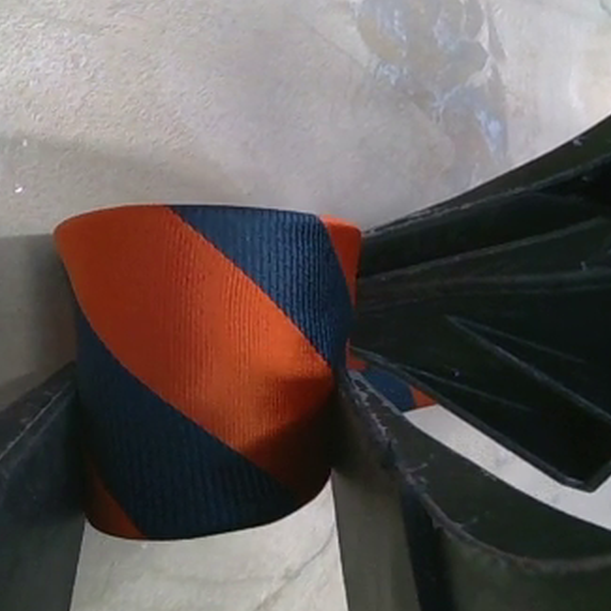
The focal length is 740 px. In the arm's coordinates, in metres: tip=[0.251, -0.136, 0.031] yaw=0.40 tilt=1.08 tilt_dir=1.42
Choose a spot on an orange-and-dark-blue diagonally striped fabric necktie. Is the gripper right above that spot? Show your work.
Orange-and-dark-blue diagonally striped fabric necktie: at (213, 307)
Going straight down, the gripper lands at: (212, 382)
Gap right in the picture ≈ -0.020 m
Gap up in the picture ≈ 0.017 m
Picture right, in the arm's axes = (cos(yaw), sin(yaw)) = (cos(0.40), sin(0.40)) = (0.921, 0.389)
Picture up, in the arm's axes = (-sin(yaw), cos(yaw)) = (-0.389, 0.921)
Move = gap right × picture right + gap up × picture up = -0.020 × (0.921, 0.389) + 0.017 × (-0.389, 0.921) = (-0.025, 0.008) m
Target = tip + move = (0.251, -0.136) + (-0.025, 0.008) = (0.226, -0.128) m
Distance to move = √((-0.025)² + 0.008²) = 0.026 m
Lined up (within 0.02 m)? 0.026 ≥ 0.02, so no
